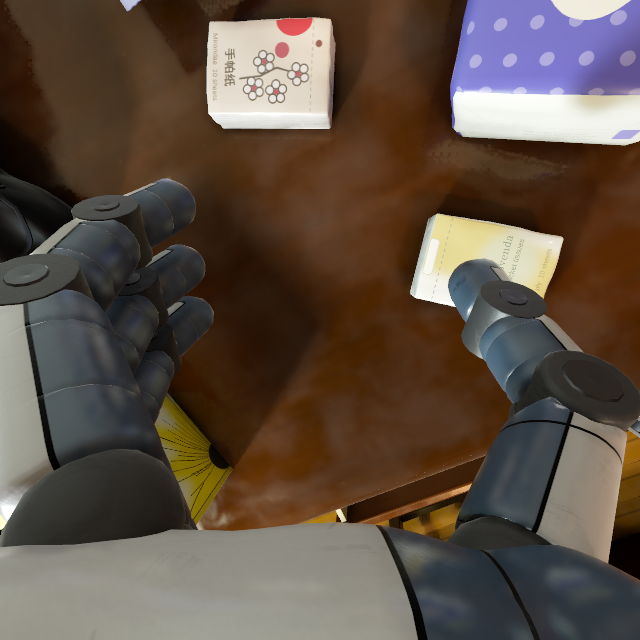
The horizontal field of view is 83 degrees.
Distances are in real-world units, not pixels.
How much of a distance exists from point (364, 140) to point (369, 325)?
0.121 meters

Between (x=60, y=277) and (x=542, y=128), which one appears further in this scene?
(x=542, y=128)

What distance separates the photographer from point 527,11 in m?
0.160

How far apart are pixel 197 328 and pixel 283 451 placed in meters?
0.167

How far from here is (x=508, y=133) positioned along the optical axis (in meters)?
0.203

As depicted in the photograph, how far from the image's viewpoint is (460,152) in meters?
0.228

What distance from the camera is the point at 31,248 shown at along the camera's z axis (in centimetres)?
22.5

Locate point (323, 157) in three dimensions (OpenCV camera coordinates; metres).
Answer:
(0.002, -0.107, 0.239)

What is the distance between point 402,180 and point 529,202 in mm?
80

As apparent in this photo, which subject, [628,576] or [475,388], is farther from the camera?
[475,388]

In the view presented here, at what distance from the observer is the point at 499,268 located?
12.7cm

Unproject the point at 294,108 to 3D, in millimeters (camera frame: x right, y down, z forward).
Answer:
(-15, -125, 214)

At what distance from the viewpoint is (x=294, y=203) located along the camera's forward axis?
24.5 centimetres

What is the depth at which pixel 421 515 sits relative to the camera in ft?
2.924

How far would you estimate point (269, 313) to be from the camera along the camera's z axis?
0.259m

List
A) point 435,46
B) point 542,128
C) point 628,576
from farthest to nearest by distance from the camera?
point 435,46 → point 542,128 → point 628,576

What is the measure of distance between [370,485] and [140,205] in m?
0.245

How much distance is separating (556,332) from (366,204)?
0.165 meters

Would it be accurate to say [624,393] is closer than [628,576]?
No

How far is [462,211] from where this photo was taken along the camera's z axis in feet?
0.765

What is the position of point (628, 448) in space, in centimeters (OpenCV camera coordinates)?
(75.8, 31.6, 89.0)

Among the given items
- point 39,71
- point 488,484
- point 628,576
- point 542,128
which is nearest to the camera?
point 628,576

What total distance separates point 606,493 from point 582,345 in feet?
0.685
